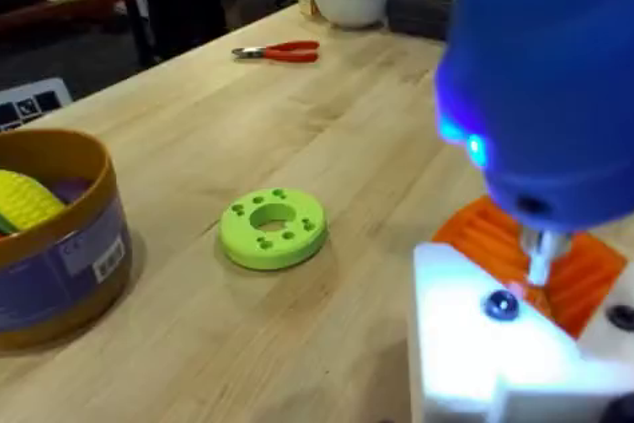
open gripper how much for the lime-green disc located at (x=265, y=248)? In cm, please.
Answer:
9 cm
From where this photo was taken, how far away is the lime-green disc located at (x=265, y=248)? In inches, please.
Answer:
15 in
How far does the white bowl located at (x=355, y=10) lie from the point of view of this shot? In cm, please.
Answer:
83 cm
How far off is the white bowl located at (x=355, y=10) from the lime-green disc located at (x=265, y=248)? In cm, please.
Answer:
56 cm
